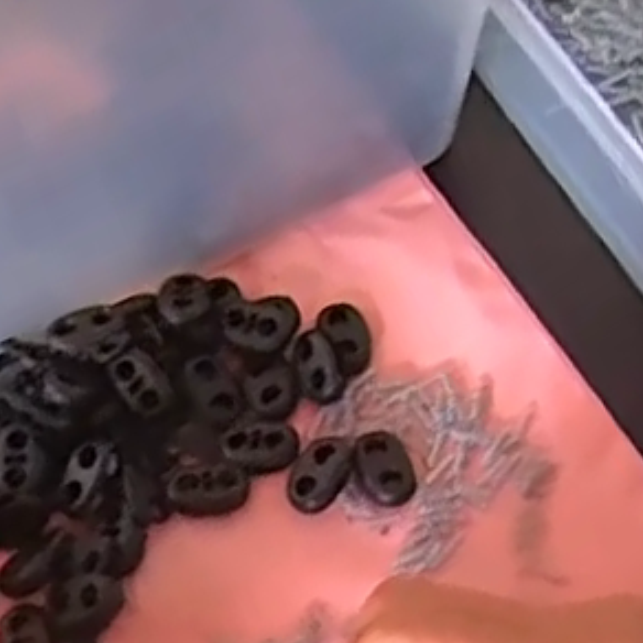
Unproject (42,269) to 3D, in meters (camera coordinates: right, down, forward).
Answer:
(-0.080, -0.014, 0.375)

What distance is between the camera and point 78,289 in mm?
372

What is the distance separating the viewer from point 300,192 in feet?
1.22

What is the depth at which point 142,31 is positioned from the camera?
0.39 m

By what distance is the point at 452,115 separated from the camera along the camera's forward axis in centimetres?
37.9

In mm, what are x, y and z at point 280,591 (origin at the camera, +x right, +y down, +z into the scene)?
(-11, 69, 324)

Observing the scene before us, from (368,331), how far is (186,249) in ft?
0.19

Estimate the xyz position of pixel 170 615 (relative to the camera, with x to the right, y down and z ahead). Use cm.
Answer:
(-3.9, 7.5, 32.2)

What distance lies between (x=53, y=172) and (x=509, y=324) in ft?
0.46

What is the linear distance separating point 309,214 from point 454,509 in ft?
0.32

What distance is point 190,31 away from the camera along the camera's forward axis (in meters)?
0.39

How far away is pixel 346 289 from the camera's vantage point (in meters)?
0.37

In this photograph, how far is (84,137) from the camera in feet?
1.27

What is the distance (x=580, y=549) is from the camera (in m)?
0.32

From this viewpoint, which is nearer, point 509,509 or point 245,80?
point 509,509

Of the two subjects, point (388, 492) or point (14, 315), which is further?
point (14, 315)

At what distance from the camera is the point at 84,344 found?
1.128ft

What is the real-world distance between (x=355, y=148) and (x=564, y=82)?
62mm

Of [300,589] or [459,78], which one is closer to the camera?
[300,589]

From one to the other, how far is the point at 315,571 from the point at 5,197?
5.77 inches

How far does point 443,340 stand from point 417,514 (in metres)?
0.05
